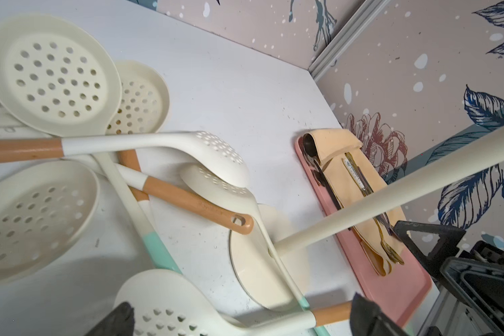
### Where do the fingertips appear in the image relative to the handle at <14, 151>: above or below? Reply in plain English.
The fingertips appear below the handle at <14, 151> in the image.

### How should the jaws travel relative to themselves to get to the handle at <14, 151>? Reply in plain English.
You'd move 0.182 m left, 0.027 m up and 0.109 m forward.

